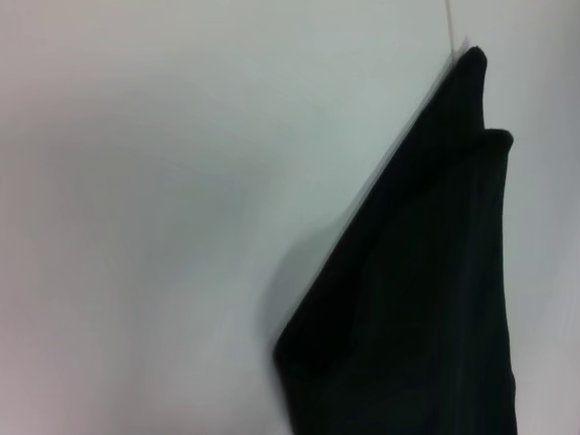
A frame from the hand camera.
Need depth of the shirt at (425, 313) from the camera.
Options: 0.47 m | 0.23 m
0.23 m
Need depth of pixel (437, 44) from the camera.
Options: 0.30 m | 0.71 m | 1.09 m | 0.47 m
0.30 m
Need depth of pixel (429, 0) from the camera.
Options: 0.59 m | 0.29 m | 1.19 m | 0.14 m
0.29 m
